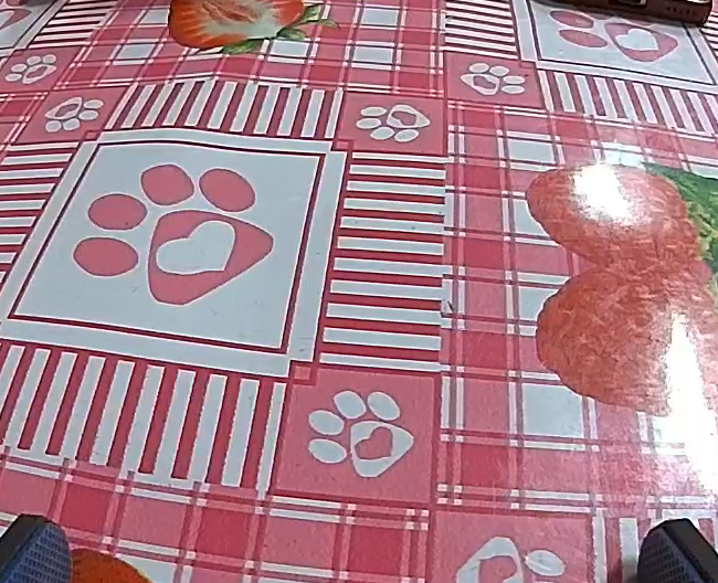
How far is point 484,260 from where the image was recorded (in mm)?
152

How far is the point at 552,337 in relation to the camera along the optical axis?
0.454 feet

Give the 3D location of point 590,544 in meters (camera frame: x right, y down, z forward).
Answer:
(0.041, 0.045, 0.110)

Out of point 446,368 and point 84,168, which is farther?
point 84,168

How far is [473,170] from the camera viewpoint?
0.170 metres

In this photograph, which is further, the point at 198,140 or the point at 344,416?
the point at 198,140

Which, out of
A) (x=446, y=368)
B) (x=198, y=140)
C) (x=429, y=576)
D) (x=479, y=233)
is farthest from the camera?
(x=198, y=140)

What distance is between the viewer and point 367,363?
0.134m

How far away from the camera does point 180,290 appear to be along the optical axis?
0.477 ft

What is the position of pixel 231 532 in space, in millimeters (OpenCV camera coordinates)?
(-22, 42, 112)

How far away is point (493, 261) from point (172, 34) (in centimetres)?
14.0

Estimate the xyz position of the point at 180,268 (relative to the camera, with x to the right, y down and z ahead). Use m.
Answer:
(-0.040, -0.005, 0.149)

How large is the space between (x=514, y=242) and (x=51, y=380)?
10.7cm

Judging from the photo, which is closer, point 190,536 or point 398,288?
point 190,536

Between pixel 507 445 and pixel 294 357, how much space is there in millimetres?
45

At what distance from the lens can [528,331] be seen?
0.458ft

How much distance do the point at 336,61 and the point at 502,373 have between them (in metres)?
0.119

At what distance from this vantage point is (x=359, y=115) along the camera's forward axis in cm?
18.5

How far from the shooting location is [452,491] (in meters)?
0.118

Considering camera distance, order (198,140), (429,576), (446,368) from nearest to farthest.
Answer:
(429,576)
(446,368)
(198,140)

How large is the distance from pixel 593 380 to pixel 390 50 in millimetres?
128

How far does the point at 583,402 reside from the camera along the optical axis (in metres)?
0.129

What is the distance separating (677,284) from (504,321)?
0.149ft
